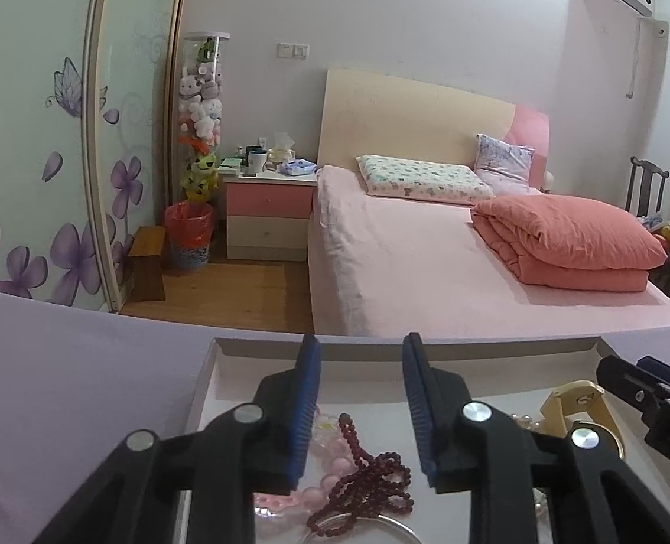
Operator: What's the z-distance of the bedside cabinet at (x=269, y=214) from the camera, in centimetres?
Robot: The depth of the bedside cabinet at (x=269, y=214) is 177.8 cm.
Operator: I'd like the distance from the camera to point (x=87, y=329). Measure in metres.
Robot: Point (x=87, y=329) has a depth from the camera of 0.254 m.
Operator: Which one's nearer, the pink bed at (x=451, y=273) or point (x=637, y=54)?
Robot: Between the pink bed at (x=451, y=273) and point (x=637, y=54), the lens is nearest to the pink bed at (x=451, y=273).
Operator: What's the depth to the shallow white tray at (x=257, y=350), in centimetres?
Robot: In this image, the depth of the shallow white tray at (x=257, y=350) is roughly 23.3 cm.
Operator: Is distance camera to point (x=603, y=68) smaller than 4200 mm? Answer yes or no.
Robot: Yes.
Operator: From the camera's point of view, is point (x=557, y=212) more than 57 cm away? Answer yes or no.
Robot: Yes.
